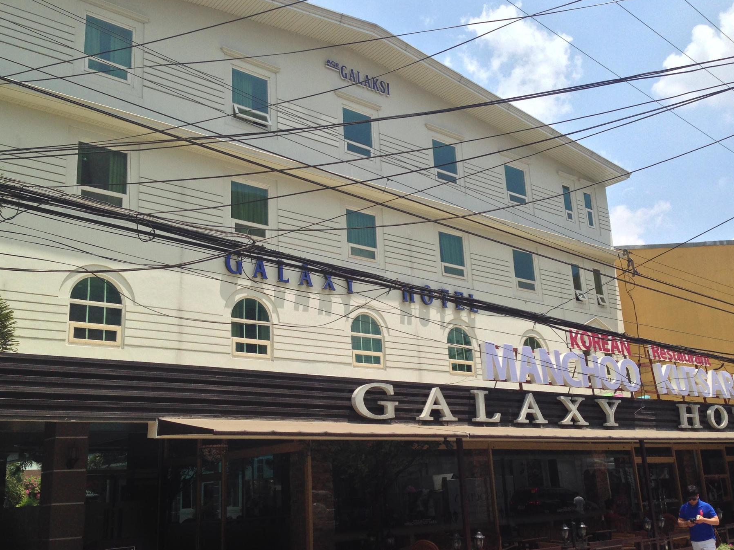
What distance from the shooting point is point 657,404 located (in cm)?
1959

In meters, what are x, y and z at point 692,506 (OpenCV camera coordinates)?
(5.79, 4.12, 13.11)

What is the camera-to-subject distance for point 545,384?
62.0 feet

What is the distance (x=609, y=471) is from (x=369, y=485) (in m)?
10.5

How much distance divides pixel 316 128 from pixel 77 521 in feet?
22.9

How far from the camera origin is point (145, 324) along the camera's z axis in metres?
16.7

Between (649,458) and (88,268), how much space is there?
16.8 meters

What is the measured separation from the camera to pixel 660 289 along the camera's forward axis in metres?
33.3

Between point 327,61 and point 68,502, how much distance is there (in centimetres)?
1532

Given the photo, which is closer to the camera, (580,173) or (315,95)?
(315,95)

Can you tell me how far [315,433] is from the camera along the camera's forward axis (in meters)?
10.6

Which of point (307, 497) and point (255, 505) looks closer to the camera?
point (307, 497)

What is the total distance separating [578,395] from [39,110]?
13936mm

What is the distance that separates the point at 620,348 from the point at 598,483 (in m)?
4.80

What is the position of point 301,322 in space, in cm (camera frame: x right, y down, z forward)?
(-172, 126, 1942)

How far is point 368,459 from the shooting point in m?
16.3

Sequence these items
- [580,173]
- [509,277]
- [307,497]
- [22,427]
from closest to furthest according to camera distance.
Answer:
1. [307,497]
2. [22,427]
3. [509,277]
4. [580,173]

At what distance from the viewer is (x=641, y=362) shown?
3275cm

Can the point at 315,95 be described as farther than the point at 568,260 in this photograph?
No

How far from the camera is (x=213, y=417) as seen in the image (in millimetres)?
11549

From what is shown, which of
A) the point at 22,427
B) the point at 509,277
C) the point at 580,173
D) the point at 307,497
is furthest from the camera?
the point at 580,173

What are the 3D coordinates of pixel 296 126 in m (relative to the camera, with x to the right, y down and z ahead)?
(-2.01, -4.25, 21.19)

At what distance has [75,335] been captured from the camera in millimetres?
15850
